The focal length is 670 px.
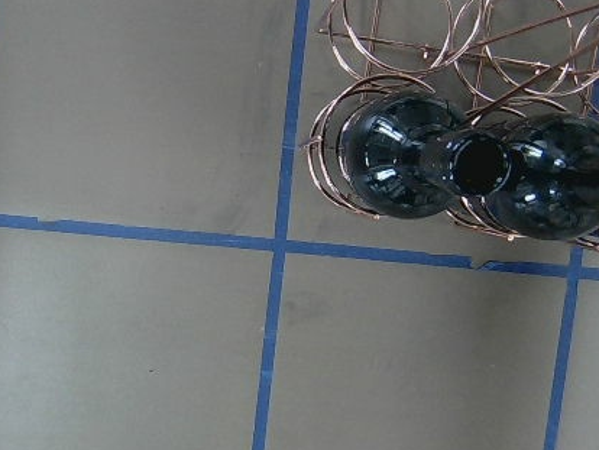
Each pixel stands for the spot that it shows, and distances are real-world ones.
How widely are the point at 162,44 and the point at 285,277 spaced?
0.666 ft

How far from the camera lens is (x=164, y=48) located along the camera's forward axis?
512mm

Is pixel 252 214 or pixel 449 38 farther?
pixel 252 214

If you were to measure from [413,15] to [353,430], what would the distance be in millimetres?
330

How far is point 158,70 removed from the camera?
1.681 feet

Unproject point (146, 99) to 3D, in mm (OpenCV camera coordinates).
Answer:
(-117, -97, 513)

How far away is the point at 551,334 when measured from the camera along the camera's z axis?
557 millimetres

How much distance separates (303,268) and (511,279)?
0.547 ft

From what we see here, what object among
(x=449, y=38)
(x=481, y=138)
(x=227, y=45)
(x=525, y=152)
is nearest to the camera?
(x=481, y=138)

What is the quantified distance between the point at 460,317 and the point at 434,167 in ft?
0.911

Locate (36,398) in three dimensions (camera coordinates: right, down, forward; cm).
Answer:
(-20.9, 13.8, 51.7)

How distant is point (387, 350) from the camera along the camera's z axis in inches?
21.40

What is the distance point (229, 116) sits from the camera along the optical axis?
1.706 ft

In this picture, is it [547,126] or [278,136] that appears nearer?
[547,126]

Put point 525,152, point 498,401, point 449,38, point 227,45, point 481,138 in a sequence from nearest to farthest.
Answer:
point 481,138, point 525,152, point 449,38, point 227,45, point 498,401

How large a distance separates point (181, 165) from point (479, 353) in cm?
28.1

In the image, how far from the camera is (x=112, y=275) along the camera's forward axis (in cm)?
51.7

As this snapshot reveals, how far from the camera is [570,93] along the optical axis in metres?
0.503

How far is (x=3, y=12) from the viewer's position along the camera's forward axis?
1.633 feet

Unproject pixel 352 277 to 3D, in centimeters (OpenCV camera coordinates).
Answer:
(4.2, 4.1, 53.7)

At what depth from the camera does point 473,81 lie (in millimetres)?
540

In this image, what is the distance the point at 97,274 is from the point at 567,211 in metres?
0.337

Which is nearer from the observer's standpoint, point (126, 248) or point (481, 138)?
point (481, 138)
